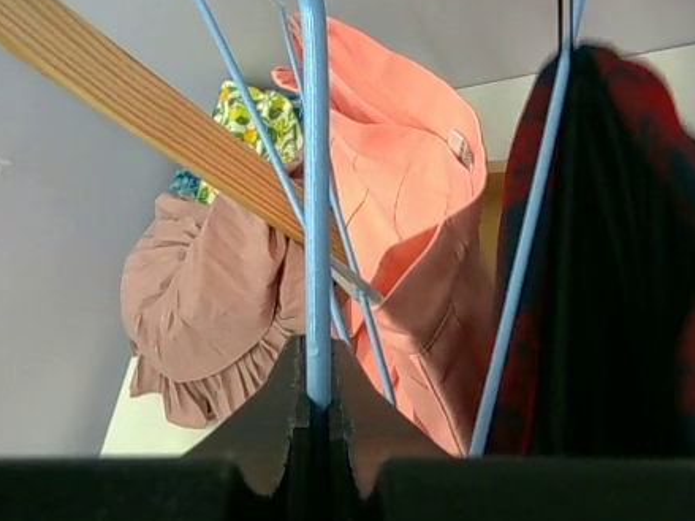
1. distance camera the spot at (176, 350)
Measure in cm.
It's 69.7 centimetres away.
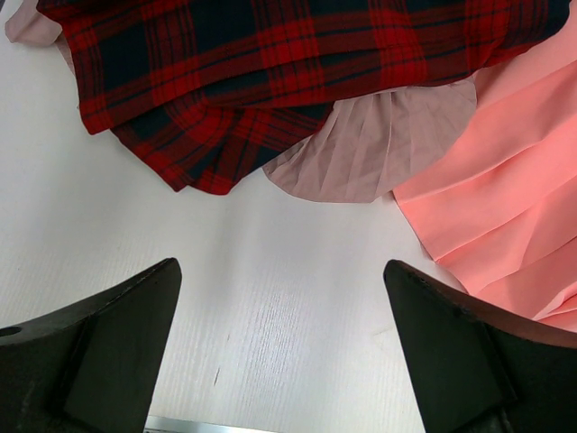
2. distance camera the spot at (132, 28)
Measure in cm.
It's 25.4 centimetres away.
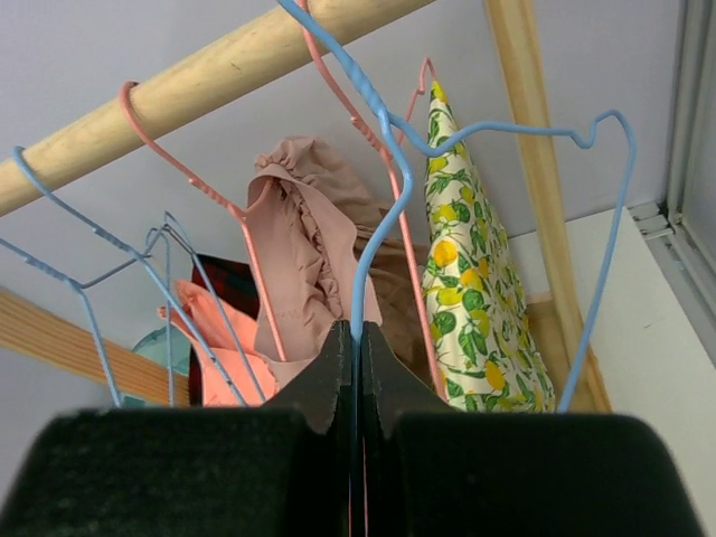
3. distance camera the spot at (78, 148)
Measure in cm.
It's 24.8 centimetres away.
